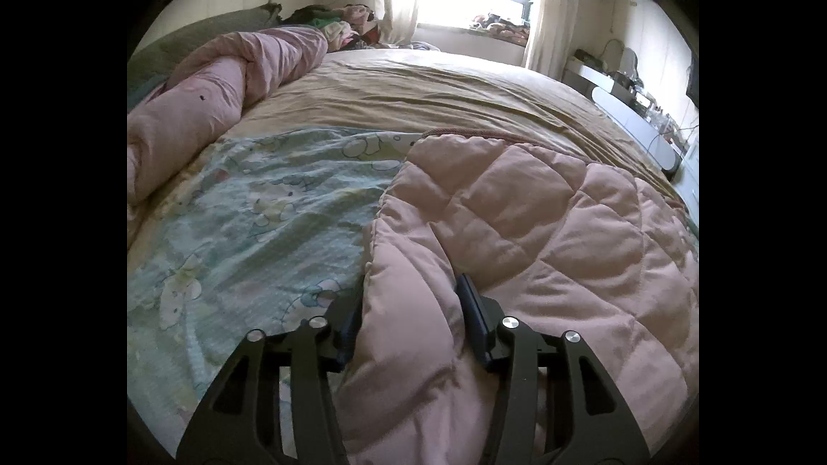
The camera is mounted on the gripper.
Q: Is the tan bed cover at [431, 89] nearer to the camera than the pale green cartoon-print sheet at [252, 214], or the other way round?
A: pale green cartoon-print sheet
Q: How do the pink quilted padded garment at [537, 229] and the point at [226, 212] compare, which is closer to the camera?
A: pink quilted padded garment at [537, 229]
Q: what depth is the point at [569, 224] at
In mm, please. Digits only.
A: 115
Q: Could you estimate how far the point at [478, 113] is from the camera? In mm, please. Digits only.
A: 390
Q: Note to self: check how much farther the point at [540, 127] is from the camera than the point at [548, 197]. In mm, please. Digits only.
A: 256
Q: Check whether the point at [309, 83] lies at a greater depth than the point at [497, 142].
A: yes
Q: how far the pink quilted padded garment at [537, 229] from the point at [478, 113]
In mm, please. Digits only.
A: 358
